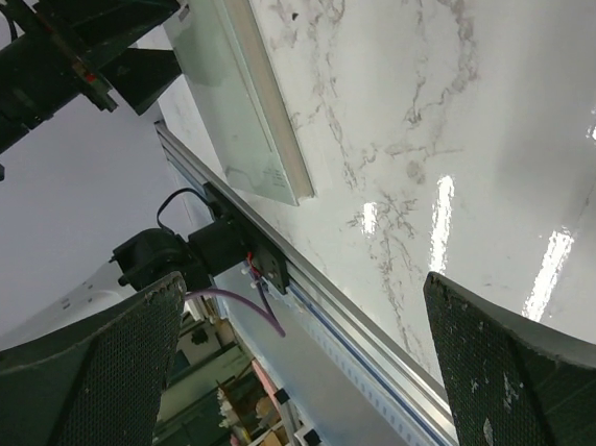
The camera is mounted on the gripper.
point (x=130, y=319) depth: 10.5 centimetres
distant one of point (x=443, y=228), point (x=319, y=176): point (x=319, y=176)
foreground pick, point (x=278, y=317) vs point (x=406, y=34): point (x=406, y=34)
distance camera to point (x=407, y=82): 18.7 centimetres
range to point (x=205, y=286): 48.7 centimetres
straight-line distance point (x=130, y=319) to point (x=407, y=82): 15.3 centimetres
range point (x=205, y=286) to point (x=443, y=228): 33.9 centimetres
